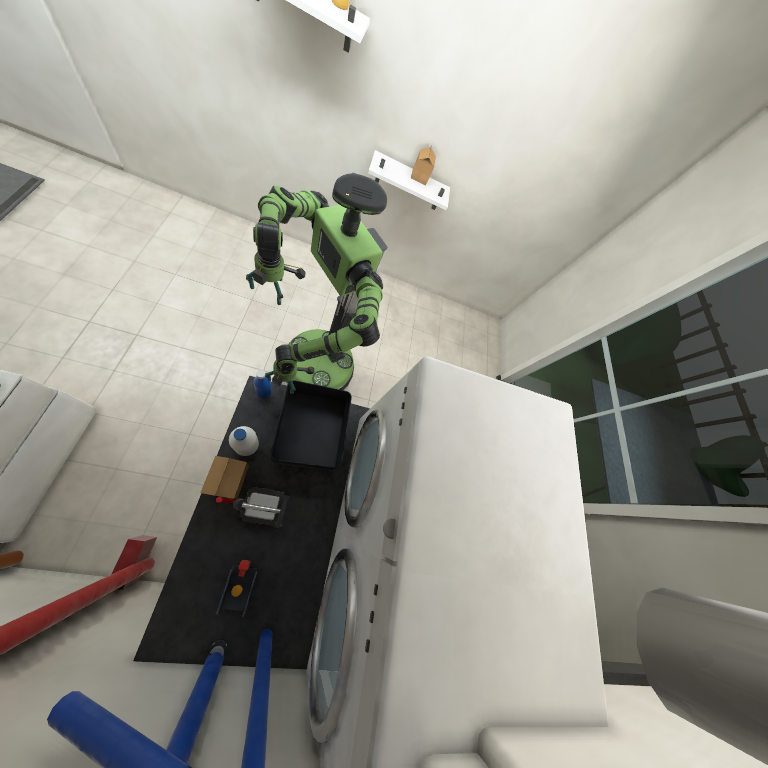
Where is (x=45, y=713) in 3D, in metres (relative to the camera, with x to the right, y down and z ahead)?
(-0.825, 0.803, 0.694)

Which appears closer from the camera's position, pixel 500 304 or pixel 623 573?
pixel 623 573

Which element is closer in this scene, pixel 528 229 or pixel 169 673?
pixel 169 673

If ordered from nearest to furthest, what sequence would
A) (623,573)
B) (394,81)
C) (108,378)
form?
(623,573), (394,81), (108,378)

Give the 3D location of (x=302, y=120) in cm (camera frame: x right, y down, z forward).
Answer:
(-55.9, -180.6, 195.0)

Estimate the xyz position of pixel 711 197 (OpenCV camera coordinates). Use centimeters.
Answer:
(192.6, -109.7, 167.3)

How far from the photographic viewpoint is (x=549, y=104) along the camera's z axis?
1.68 meters

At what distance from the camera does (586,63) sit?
1.51 metres

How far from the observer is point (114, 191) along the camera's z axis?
94.83 inches

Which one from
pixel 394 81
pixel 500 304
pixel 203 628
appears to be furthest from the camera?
pixel 500 304

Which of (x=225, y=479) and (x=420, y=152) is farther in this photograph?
(x=420, y=152)

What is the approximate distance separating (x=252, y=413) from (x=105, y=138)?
278.5 cm

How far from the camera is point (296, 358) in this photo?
935 mm

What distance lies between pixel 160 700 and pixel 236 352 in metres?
1.94

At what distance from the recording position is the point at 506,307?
3.22 meters

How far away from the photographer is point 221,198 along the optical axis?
101.67 inches

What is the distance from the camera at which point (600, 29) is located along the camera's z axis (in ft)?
4.62

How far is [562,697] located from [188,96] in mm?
3407

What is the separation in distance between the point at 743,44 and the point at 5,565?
14.491 feet

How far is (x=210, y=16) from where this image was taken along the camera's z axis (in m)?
1.59

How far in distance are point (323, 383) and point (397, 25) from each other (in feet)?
6.80

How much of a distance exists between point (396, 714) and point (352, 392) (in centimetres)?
204.8

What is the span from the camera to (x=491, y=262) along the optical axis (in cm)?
271.8
